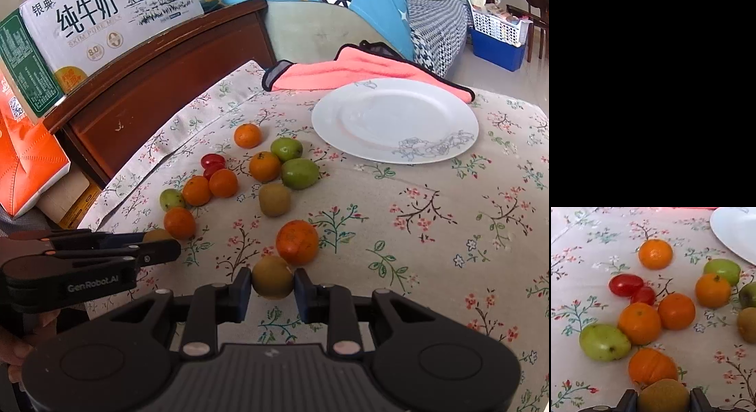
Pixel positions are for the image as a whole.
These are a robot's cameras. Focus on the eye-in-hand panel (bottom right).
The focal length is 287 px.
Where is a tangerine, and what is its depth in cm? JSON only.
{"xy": [652, 366], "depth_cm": 18.0}
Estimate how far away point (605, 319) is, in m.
0.234
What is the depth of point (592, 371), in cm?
20.1
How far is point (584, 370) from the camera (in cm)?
20.1
